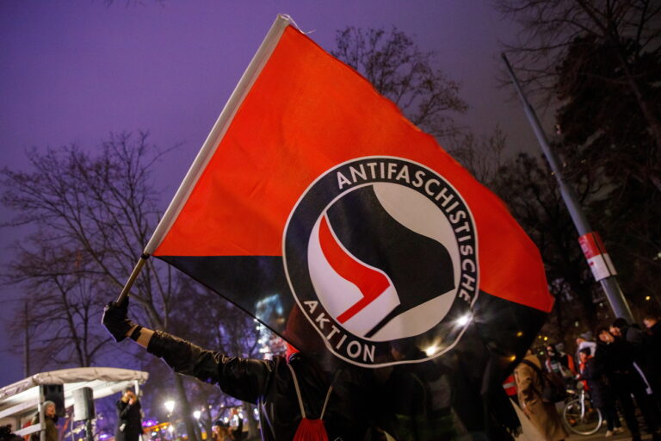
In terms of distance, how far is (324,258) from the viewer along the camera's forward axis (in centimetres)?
284

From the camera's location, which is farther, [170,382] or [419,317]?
[170,382]

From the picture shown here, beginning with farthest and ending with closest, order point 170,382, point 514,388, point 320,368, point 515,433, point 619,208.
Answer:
1. point 170,382
2. point 619,208
3. point 514,388
4. point 515,433
5. point 320,368

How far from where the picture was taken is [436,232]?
2.93 meters

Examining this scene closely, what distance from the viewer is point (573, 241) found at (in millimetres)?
32844

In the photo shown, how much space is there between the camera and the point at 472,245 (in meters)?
2.95

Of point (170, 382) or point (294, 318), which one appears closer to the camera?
point (294, 318)

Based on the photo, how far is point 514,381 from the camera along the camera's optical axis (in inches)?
300

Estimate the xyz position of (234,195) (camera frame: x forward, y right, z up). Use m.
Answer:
(3.00, -0.59, 0.16)

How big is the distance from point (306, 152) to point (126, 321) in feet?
4.91

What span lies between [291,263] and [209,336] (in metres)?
36.5

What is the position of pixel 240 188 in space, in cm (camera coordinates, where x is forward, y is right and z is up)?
(301, -56, 20)

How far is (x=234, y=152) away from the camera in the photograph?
3053 millimetres

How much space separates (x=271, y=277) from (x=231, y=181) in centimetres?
67

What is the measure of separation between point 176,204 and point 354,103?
1293 millimetres

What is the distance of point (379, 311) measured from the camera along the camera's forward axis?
9.10 ft

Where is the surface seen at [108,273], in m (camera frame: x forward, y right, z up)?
(18.81, -8.61, -2.05)

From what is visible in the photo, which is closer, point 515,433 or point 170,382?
point 515,433

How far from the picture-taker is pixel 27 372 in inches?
1022

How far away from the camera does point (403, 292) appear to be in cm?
282

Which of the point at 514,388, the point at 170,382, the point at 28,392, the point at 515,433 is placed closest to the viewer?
the point at 515,433

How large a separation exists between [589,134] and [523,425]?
79.5ft

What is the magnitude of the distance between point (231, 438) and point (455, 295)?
12444 millimetres
